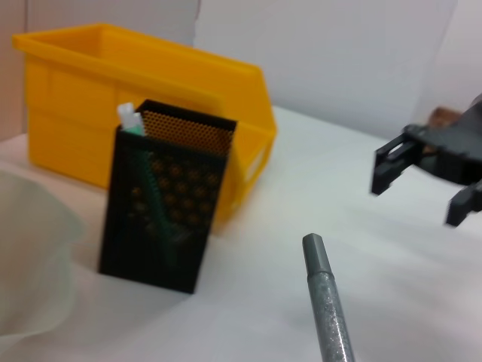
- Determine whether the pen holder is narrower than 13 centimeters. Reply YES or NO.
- YES
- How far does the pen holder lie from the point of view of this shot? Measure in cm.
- Around 30.0 centimeters
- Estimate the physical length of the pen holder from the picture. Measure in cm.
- Around 13.0 centimeters
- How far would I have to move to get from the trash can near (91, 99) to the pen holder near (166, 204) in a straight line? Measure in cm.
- Around 14.3 centimeters
